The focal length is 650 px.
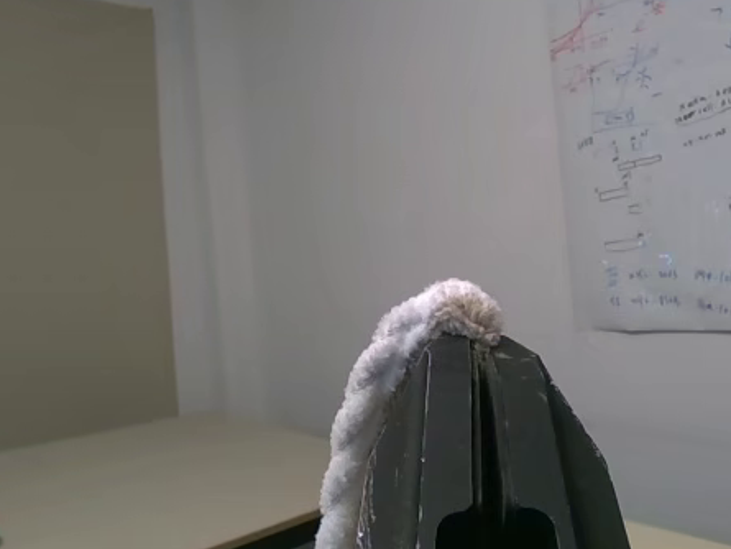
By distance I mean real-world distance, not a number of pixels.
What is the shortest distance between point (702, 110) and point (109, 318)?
1.632 metres

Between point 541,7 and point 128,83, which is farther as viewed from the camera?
point 128,83

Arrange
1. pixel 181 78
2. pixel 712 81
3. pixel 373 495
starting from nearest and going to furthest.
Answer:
pixel 373 495
pixel 712 81
pixel 181 78

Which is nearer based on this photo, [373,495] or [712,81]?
[373,495]

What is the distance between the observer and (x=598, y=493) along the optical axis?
3.10 inches

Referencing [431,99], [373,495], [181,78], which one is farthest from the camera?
[181,78]

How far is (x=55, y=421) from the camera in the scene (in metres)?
1.855

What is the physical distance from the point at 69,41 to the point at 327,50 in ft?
2.436

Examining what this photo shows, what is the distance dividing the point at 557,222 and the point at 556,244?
4.3cm

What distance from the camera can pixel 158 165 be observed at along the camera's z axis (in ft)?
6.671

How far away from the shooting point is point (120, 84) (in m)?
1.971

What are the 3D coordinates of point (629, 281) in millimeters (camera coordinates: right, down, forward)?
(489, 14, 1168)

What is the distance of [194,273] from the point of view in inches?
82.42

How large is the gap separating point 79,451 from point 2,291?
1.551ft

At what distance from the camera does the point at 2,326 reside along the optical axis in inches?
70.20

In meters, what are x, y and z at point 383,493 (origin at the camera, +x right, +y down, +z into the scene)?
(0.002, 0.029, 0.085)

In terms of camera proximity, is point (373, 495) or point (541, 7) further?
point (541, 7)

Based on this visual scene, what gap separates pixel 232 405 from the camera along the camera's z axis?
2125 millimetres

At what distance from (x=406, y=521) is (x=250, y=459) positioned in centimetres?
156.0

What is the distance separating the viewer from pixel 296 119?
75.08 inches

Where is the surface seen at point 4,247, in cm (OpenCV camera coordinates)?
(-96.2, -7.2, 178.8)

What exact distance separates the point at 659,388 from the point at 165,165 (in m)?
1.557

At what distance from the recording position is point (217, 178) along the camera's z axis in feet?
6.883
